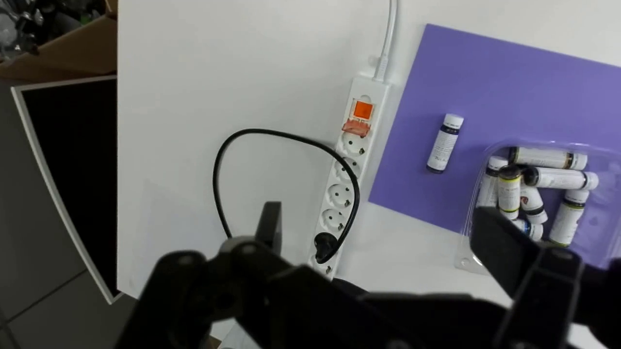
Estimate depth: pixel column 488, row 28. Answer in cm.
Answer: Its depth is about 42.2 cm.
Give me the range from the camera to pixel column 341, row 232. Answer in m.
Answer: It's 0.543 m away.
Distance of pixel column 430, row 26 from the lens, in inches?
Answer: About 17.3 in from the camera.
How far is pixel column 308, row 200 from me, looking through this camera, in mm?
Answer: Its depth is about 582 mm.
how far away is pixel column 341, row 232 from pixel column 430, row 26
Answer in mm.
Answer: Approximately 308 mm.
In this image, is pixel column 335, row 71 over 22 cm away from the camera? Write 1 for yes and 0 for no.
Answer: 1
